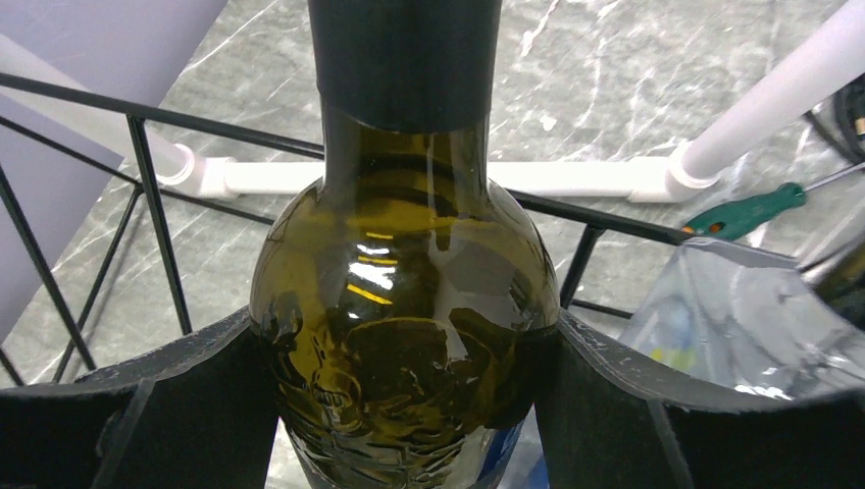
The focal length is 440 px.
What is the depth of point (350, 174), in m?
0.07
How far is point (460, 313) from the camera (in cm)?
8.3
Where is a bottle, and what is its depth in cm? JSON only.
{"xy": [404, 303], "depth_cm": 8.0}
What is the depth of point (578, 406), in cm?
9.3
